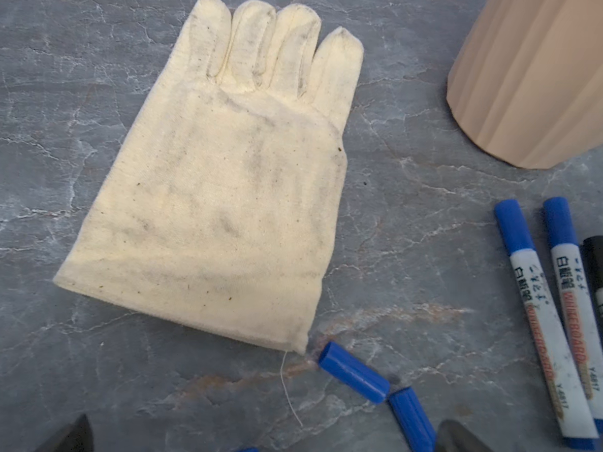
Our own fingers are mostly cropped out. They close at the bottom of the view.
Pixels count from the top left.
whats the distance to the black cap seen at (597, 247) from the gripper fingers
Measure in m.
0.27 metres in a straight line.
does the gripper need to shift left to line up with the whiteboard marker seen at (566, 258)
no
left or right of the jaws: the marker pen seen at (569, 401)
For the marker pen seen at (569, 401), it's right.
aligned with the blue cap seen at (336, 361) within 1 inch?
no
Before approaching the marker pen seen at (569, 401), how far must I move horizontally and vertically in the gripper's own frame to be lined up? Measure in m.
Move 0.17 metres right and 0.06 metres down.
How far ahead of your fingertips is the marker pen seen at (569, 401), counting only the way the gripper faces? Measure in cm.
That'd be 6 centimetres.
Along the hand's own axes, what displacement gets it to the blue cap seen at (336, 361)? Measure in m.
The gripper should go 0.04 metres right, 0.04 metres down and 0.07 metres forward.
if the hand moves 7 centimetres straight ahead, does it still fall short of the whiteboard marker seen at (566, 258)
yes
